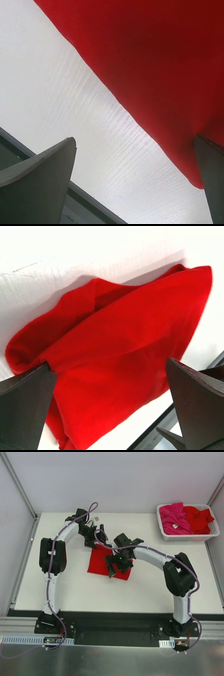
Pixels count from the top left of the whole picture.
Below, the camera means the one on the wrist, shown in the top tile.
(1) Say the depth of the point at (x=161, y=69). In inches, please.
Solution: 5.4 in
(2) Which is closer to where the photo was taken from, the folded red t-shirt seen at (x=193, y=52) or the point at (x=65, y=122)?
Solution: The folded red t-shirt seen at (x=193, y=52)
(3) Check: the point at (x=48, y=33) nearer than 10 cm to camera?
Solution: Nope
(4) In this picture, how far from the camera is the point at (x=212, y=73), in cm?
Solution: 12.6 cm
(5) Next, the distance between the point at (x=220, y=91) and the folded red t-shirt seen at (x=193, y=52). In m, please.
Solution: 0.031 m
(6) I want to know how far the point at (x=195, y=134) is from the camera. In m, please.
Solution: 0.137 m
